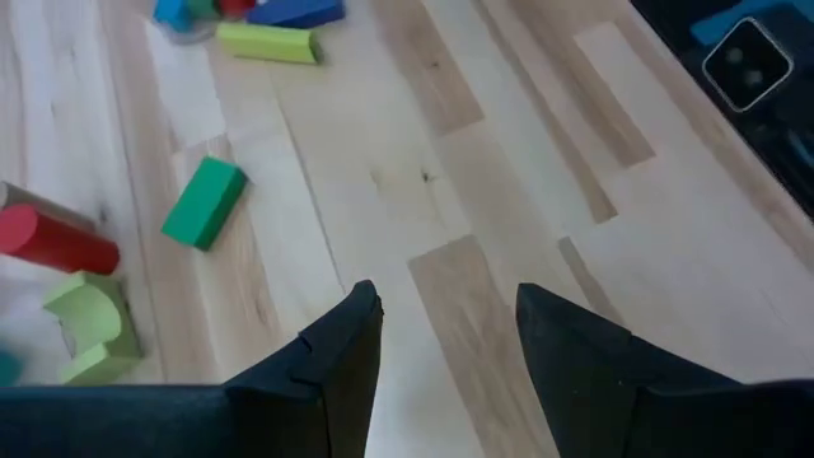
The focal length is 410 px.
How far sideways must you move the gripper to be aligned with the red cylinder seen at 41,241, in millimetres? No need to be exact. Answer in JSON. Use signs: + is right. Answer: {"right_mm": -219}
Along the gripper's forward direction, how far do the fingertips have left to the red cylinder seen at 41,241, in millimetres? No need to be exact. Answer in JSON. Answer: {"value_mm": 117}
